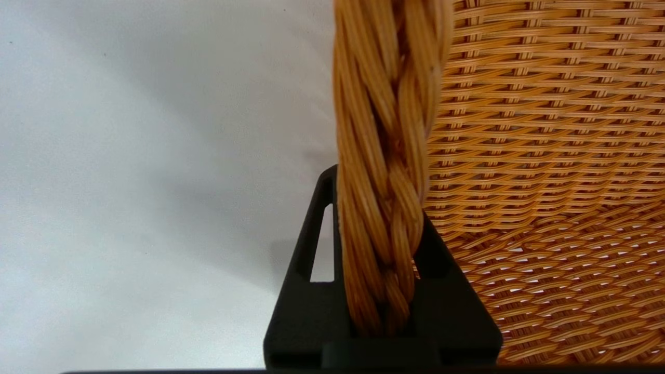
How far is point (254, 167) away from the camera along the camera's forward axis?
146 mm

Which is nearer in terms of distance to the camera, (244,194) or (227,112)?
(227,112)

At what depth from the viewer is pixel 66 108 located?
0.117 meters

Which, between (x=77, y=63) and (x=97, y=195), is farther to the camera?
(x=97, y=195)

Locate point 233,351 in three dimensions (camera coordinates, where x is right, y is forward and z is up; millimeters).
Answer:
(-64, 205, -99)

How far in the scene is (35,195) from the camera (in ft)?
0.425

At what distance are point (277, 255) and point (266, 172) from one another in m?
0.049

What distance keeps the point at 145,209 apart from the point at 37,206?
39mm

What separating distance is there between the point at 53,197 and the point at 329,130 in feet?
0.373

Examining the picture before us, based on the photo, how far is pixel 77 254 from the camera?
14.7 cm

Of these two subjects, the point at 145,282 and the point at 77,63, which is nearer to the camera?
the point at 77,63

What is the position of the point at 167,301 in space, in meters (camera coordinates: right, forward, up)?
(-0.089, 0.173, -0.057)

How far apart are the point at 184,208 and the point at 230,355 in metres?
0.111

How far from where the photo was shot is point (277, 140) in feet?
0.466

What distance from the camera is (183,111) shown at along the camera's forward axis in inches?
5.00

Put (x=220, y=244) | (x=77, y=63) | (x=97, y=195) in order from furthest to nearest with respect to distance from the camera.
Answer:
1. (x=220, y=244)
2. (x=97, y=195)
3. (x=77, y=63)

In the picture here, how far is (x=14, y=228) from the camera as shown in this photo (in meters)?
0.134

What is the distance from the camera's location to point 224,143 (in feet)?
0.450

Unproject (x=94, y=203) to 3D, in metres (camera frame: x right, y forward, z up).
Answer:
(-0.100, 0.137, -0.005)

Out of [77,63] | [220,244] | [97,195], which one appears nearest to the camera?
[77,63]

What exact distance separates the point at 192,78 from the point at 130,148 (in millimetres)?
38

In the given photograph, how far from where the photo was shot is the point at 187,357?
0.198 m
